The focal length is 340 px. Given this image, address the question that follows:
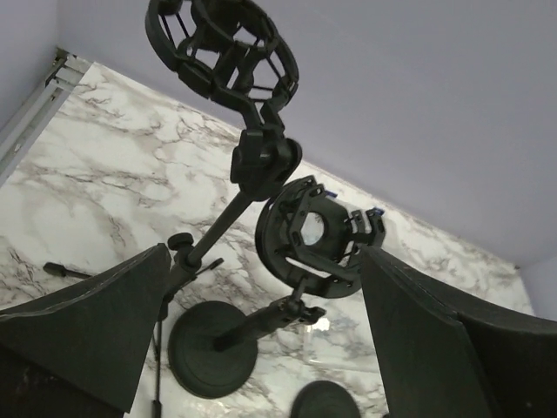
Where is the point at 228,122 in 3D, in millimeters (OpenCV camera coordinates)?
(-94, -164, 614)

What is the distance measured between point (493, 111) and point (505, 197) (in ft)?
0.830

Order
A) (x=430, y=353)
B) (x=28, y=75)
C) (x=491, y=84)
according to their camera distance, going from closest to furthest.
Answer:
(x=430, y=353)
(x=28, y=75)
(x=491, y=84)

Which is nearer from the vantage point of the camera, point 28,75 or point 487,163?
point 28,75

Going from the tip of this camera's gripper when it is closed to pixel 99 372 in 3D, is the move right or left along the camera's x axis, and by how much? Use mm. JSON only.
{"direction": "left", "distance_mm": 43}

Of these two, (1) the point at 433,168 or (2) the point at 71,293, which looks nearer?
(2) the point at 71,293

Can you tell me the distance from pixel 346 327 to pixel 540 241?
646 millimetres

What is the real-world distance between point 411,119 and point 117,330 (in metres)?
0.585

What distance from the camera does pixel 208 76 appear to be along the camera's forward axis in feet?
0.583

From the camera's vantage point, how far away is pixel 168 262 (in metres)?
0.152

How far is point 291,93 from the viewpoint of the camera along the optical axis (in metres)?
0.206

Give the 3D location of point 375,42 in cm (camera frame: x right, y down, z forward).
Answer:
(13.4, -24.2, 48.0)

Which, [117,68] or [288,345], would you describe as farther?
[117,68]

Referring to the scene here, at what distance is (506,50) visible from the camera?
475 millimetres

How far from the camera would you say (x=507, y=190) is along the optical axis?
0.705 metres

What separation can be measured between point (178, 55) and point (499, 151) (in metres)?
0.643

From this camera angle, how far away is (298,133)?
0.626 meters

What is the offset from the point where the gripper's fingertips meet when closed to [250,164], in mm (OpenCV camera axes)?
(-8, -42, 13)

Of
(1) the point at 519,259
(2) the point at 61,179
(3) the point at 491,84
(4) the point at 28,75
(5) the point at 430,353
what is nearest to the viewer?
(5) the point at 430,353

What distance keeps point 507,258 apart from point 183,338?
2.981 ft

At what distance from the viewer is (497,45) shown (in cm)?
46.9

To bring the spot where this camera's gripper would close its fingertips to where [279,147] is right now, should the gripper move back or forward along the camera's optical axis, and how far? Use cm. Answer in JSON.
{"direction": "forward", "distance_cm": 2.0}

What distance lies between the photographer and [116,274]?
0.106 meters

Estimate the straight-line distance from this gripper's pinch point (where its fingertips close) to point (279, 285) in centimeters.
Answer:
36.3

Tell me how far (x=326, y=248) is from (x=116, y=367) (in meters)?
0.234

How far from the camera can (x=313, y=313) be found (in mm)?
279

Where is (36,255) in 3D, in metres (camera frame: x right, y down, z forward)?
(-0.260, 0.045, 0.359)
